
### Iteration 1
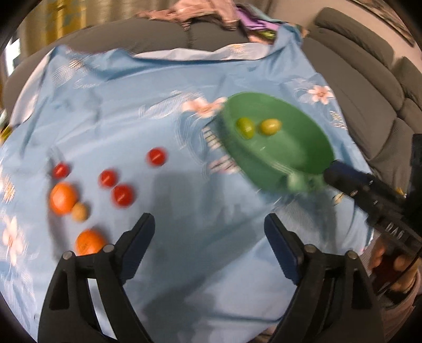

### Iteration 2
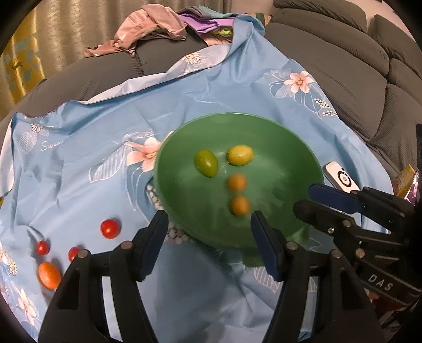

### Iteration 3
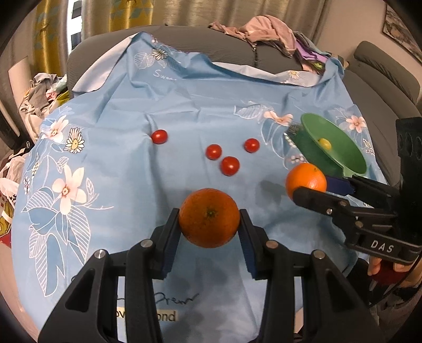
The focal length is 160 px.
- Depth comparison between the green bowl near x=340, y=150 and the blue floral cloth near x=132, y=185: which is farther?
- The green bowl
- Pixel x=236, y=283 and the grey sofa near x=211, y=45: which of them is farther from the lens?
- The grey sofa near x=211, y=45
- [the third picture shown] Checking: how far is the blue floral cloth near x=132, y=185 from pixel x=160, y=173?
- 4.8 cm
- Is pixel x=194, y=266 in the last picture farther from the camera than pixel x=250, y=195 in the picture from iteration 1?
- Nope
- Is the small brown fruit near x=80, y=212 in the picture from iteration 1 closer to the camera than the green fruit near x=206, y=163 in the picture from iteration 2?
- Yep
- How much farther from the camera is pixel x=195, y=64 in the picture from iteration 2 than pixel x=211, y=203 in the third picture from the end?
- 24.5 cm
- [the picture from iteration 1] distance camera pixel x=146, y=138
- 26.0 cm
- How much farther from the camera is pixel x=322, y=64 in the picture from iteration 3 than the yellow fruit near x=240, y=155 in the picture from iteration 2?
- 26.2 cm
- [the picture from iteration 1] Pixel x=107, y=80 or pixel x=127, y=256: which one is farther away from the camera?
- Pixel x=107, y=80
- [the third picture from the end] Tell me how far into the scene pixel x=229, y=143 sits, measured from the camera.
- 22.2 cm
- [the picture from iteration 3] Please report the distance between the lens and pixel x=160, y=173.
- 24.4 cm
